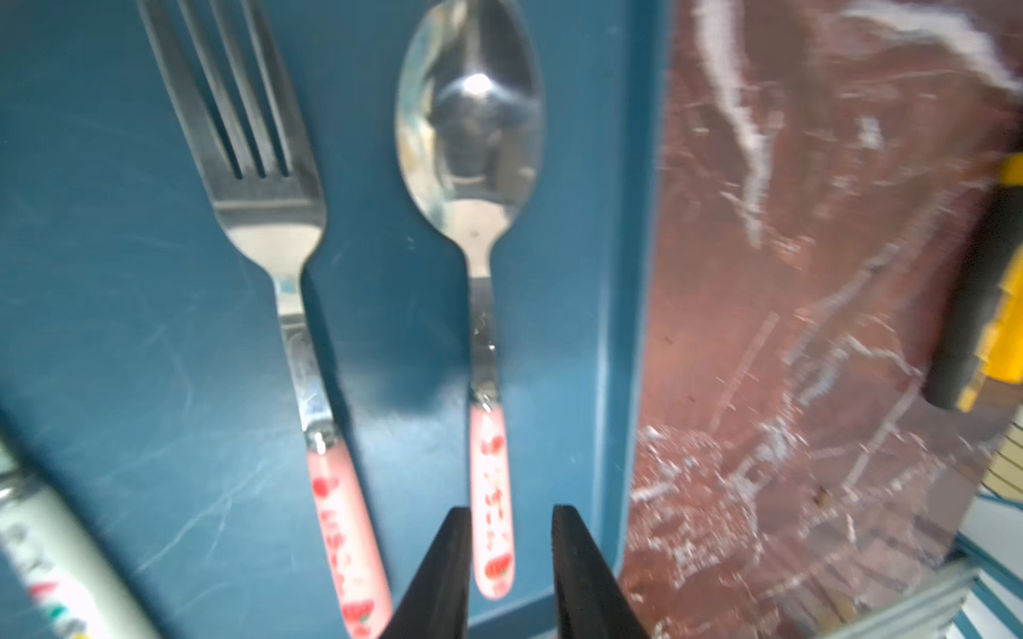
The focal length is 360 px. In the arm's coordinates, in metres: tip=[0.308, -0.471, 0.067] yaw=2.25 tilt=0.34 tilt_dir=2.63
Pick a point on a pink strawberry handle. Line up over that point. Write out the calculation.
Pink strawberry handle: pixel (490, 458)
Where the gripper would land: (488, 458)
Gap right in the image ≈ 0.001 m
Gap up in the image ≈ -0.001 m
Image right, in the arm's axes = (cos(yaw), sin(yaw)) = (cos(2.25), sin(2.25)) = (-0.628, 0.778)
Image up, in the arm's axes = (-sin(yaw), cos(yaw)) = (-0.778, -0.628)
Move = gap right × image right + gap up × image up = 0.001 × (-0.628, 0.778) + (-0.001) × (-0.778, -0.628) = (0.000, 0.001) m
Target = tip + move = (0.308, -0.471) + (0.000, 0.001) = (0.308, -0.470) m
Distance to move = √(0.000² + 0.001²) = 0.001 m
Lined up already (within 0.02 m)? 0.001 < 0.02, so yes
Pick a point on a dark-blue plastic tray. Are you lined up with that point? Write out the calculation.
Dark-blue plastic tray: pixel (111, 277)
Where the gripper would land: (488, 458)
Gap right in the image ≈ -0.085 m
Gap up in the image ≈ 0.061 m
Image right, in the arm's axes = (cos(yaw), sin(yaw)) = (cos(2.25), sin(2.25)) = (-0.628, 0.778)
Image up, in the arm's axes = (-sin(yaw), cos(yaw)) = (-0.778, -0.628)
Move = gap right × image right + gap up × image up = -0.085 × (-0.628, 0.778) + 0.061 × (-0.778, -0.628) = (0.006, -0.104) m
Target = tip + move = (0.308, -0.471) + (0.006, -0.104) = (0.314, -0.575) m
Distance to move = √(0.006² + (-0.104)²) = 0.104 m
Lined up (within 0.02 m)? 0.104 ≥ 0.02, so no
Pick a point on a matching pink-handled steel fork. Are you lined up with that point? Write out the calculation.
Matching pink-handled steel fork: pixel (293, 310)
Where the gripper would land: (488, 458)
Gap right in the image ≈ -0.049 m
Gap up in the image ≈ 0.051 m
Image right, in the arm's axes = (cos(yaw), sin(yaw)) = (cos(2.25), sin(2.25)) = (-0.628, 0.778)
Image up, in the arm's axes = (-sin(yaw), cos(yaw)) = (-0.778, -0.628)
Move = gap right × image right + gap up × image up = -0.049 × (-0.628, 0.778) + 0.051 × (-0.778, -0.628) = (-0.009, -0.070) m
Target = tip + move = (0.308, -0.471) + (-0.009, -0.070) = (0.299, -0.541) m
Distance to move = √((-0.009)² + (-0.070)²) = 0.071 m
Lined up (within 0.02 m)? 0.071 ≥ 0.02, so no
